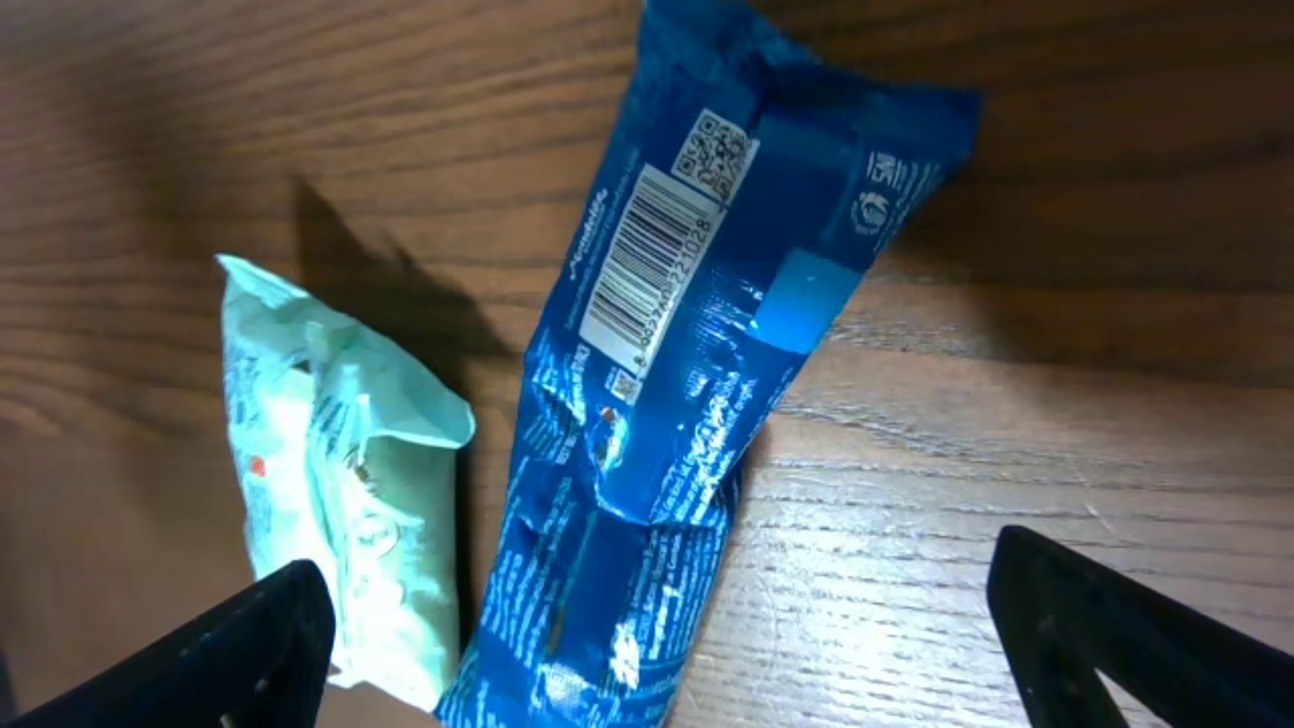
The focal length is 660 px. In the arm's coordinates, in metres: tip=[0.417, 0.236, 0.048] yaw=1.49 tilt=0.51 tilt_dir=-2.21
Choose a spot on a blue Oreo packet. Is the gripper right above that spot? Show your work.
Blue Oreo packet: pixel (775, 162)
Going straight down, the gripper lands at: (723, 512)
Gap right in the image: about 0.011 m
Gap up in the image: about 0.063 m
Image right, in the arm's axes = (cos(yaw), sin(yaw)) = (cos(1.49), sin(1.49)) = (0.081, 0.997)
Image up, in the arm's axes = (-sin(yaw), cos(yaw)) = (-0.997, 0.081)
Move = gap right * image right + gap up * image up = 0.011 * (0.081, 0.997) + 0.063 * (-0.997, 0.081) = (-0.062, 0.016) m
Goal = tip + move = (0.417, 0.236) + (-0.062, 0.016) = (0.355, 0.252) m
Length of the move = sqrt((-0.062)^2 + 0.016^2) = 0.064 m
Lined up (within 0.02 m)? 0.064 >= 0.02, so no
